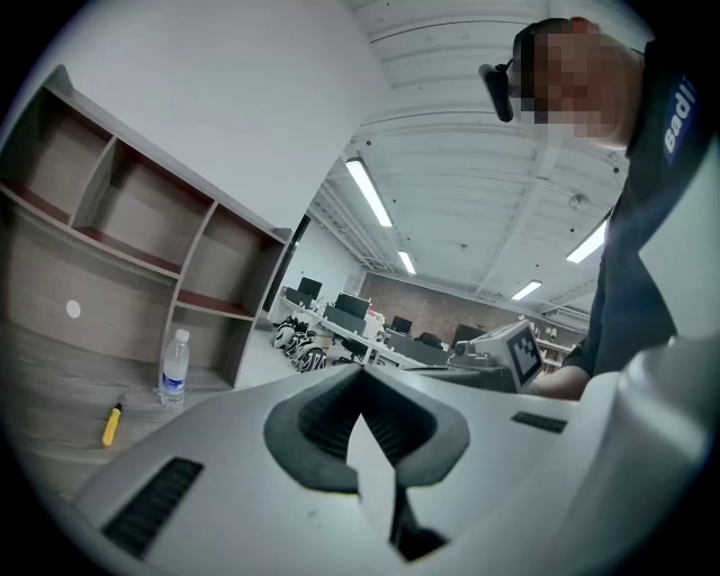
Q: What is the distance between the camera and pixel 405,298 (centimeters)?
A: 493.9cm.
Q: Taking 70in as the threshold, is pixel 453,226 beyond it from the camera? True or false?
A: True.
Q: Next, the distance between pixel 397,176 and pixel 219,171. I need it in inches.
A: 86.7in.
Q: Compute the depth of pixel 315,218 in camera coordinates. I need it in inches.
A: 150.9in.
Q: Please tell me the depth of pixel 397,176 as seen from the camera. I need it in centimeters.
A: 201.0cm.
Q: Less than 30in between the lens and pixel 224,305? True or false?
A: True.
